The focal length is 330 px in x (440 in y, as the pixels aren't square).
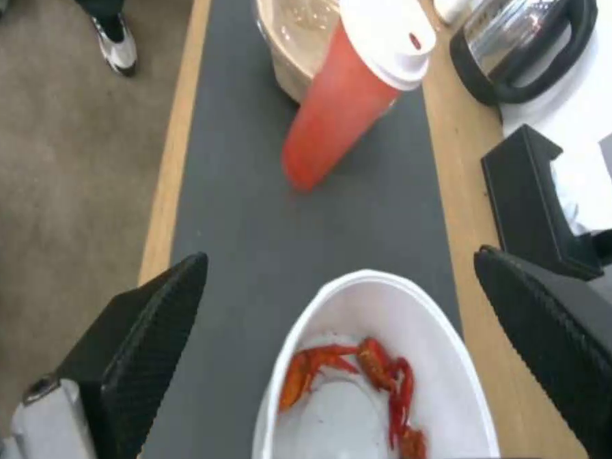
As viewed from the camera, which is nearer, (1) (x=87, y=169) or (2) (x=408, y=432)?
(2) (x=408, y=432)

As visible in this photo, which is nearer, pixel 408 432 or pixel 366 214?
pixel 408 432

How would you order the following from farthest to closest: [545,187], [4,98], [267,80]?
[4,98], [545,187], [267,80]

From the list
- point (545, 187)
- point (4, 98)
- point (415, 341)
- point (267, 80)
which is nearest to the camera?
point (415, 341)

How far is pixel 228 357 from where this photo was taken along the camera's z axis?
0.317m

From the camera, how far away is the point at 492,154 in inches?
24.87

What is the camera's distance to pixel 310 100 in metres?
0.328

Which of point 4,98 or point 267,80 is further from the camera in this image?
point 4,98

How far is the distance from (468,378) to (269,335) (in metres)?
0.203

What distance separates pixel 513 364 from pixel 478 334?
7.8cm

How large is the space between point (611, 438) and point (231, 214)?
1.078 ft

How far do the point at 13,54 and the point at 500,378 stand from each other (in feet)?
4.871

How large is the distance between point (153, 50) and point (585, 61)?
1.370m

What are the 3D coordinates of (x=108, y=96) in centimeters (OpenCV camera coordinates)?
(-70.2, -35.4, 118.0)

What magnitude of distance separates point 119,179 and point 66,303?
1.097 ft

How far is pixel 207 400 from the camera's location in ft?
0.977

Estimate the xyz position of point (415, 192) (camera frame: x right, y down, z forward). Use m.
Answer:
(0.175, -0.044, 0.525)

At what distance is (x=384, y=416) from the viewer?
0.374 m

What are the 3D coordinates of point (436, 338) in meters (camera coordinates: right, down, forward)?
(0.134, 0.084, 0.339)

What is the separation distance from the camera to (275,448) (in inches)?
12.18

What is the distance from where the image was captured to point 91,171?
42.88 inches

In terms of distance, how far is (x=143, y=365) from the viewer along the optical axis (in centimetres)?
8.4

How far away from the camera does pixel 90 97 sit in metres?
1.150
